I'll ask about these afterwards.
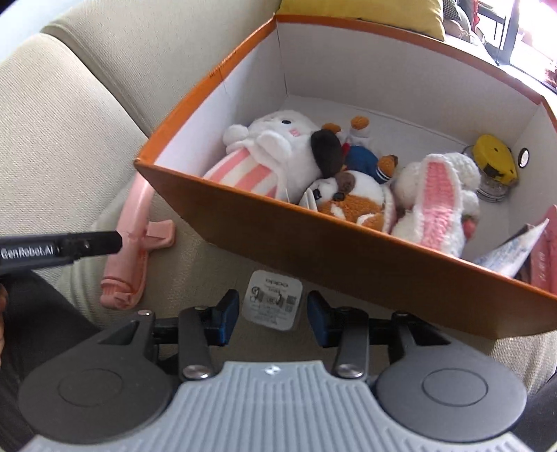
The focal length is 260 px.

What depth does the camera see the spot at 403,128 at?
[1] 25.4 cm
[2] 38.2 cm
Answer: [1]
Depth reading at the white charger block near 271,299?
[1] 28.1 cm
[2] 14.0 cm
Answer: [2]
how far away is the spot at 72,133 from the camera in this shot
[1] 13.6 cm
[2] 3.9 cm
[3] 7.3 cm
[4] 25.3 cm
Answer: [4]
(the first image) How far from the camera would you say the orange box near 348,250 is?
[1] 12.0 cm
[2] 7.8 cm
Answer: [1]
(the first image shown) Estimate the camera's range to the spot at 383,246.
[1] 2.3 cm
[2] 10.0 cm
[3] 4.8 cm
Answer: [2]
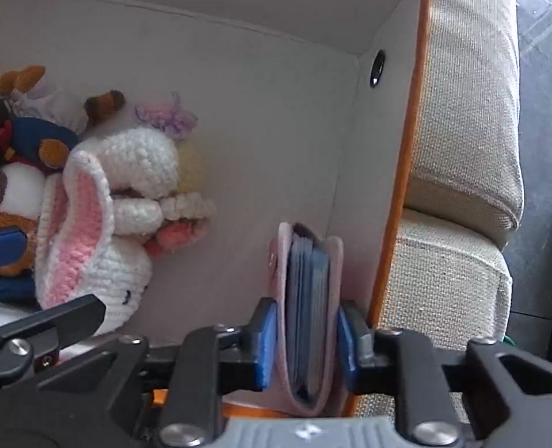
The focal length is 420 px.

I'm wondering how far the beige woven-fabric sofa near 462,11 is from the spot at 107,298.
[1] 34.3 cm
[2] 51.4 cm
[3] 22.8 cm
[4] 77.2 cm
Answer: [1]
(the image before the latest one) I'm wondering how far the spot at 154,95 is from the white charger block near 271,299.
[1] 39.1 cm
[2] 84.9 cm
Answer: [1]
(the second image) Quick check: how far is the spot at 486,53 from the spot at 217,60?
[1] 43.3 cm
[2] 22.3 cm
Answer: [2]
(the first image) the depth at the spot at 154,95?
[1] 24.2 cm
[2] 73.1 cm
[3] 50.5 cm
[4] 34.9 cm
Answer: [4]
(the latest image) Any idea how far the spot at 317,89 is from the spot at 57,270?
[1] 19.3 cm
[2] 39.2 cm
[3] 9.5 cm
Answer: [1]
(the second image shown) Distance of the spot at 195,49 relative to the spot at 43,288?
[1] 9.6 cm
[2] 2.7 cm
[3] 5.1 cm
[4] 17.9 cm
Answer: [4]
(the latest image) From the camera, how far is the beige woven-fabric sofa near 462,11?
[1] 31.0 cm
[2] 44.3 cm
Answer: [1]
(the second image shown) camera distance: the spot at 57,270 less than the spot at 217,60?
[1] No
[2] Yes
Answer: [2]
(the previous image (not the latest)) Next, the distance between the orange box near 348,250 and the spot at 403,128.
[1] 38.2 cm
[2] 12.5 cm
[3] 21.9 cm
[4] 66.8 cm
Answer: [3]
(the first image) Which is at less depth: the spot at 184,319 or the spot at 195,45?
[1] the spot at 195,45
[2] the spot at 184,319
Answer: [2]
